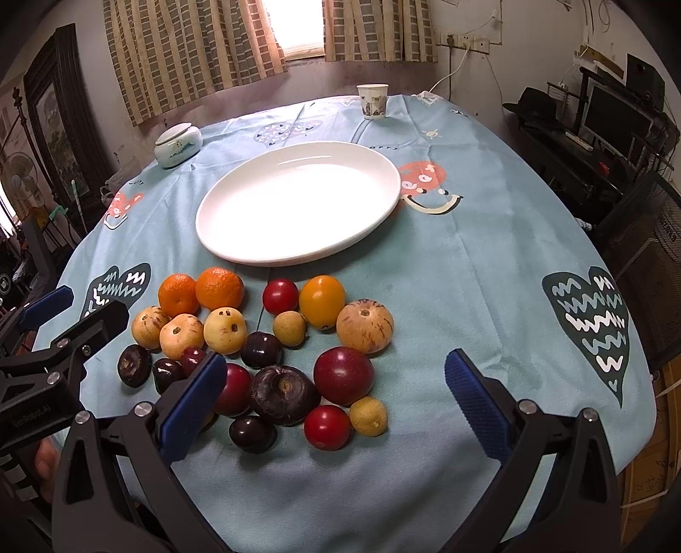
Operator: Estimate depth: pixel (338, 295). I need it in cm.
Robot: 20.0 centimeters
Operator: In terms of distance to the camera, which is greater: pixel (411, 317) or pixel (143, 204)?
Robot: Pixel (143, 204)
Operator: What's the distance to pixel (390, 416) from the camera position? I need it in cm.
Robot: 16.0 centimeters
